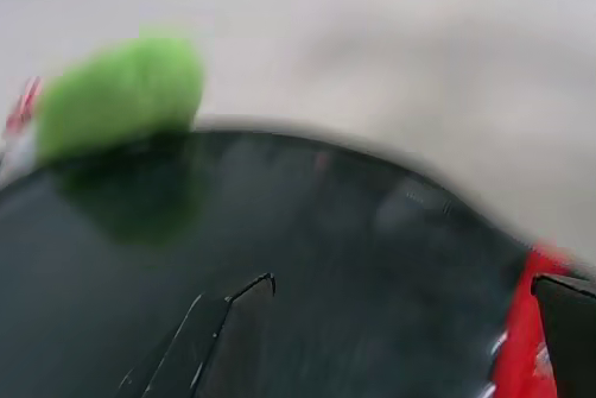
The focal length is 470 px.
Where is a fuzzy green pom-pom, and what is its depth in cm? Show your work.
Pixel: (138, 89)
Opposite edges: (104, 51), (127, 141)
Size in the image = √((127 - 104)² + (141 - 51)²) = 93 px
Actual size ≈ 3.1 cm
Distance from the camera = focal length × actual size / size in the image = 470 × 3.1 / 93 = 15.7 cm
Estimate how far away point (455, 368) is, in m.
0.133
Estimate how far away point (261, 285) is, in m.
0.098
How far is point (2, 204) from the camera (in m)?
0.149
